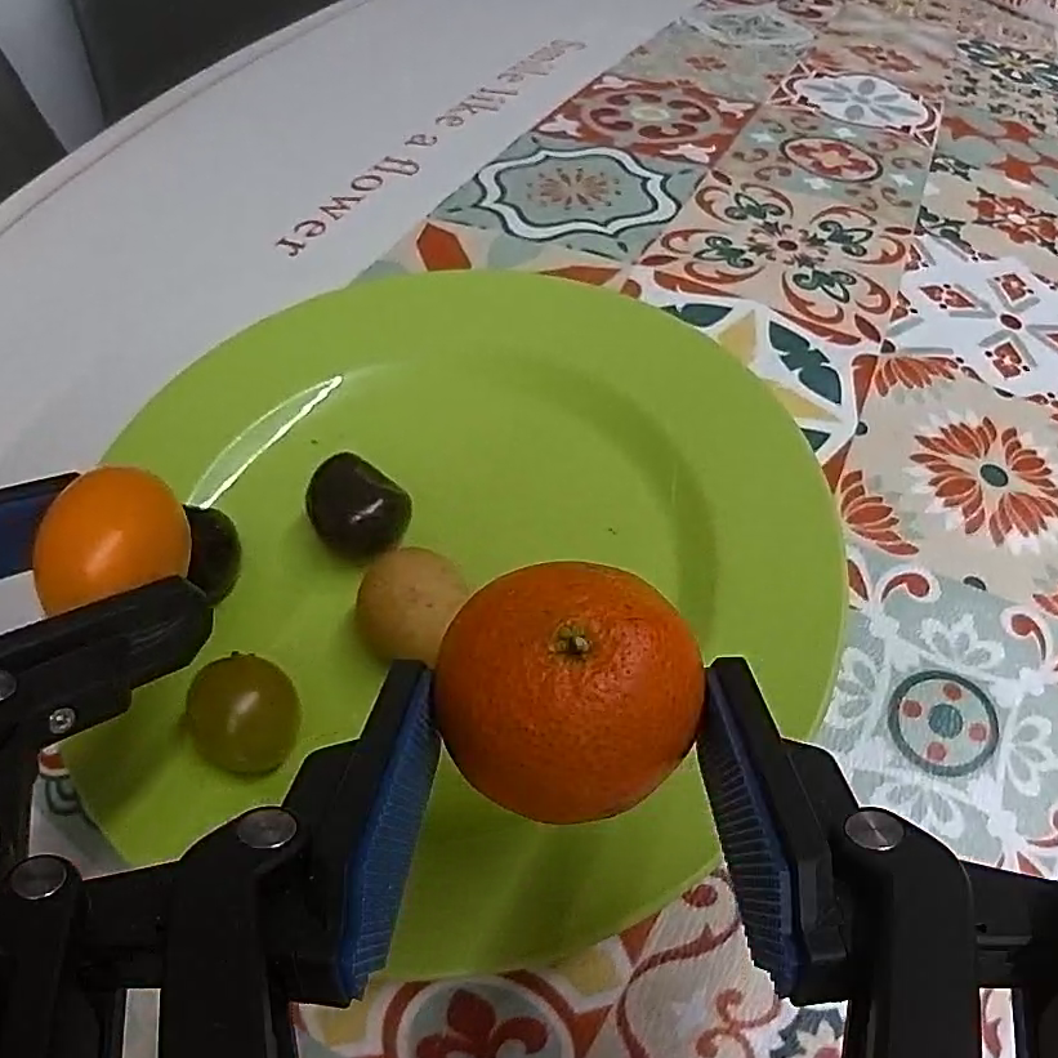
The image puts the tangerine at a depth of 4 inches.
